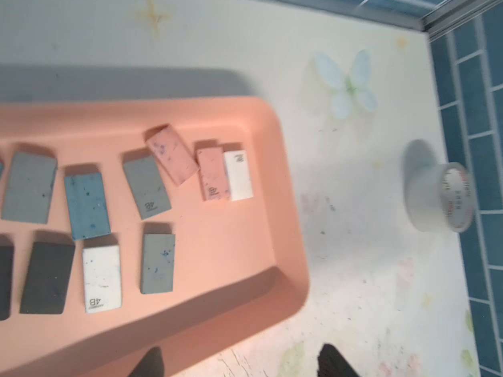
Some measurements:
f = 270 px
- Which way, up or down in its own camera frame, should the end effector shift to point directly at the salmon-pink storage box at 29,365?
- down
- In gripper-forward terms, how far away is the white eraser at 99,257 from the tips?
- 10 centimetres
- The grey eraser at 157,269 - right of the hand or not? Return a boolean.
- false
- Should the TCP slide left or right to align with the white eraser at 99,257?
- left
- How far ahead, along the approach direction, is the grey eraser at 157,269 from the gripper fingers?
- 11 centimetres
